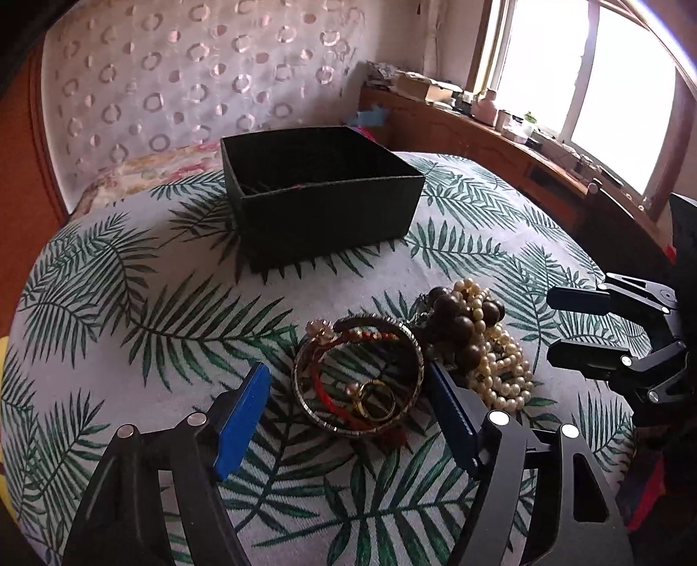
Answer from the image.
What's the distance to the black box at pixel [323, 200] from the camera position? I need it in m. Somewhere near 0.148 m.
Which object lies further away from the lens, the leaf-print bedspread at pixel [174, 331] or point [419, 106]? I'd go with point [419, 106].
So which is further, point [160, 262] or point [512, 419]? Probably point [160, 262].
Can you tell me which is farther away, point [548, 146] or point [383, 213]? Point [548, 146] lies farther out.
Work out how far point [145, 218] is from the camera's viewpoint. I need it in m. Point [145, 218] sits about 0.195 m away.
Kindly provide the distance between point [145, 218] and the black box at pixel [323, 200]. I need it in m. Estimated: 0.187 m.
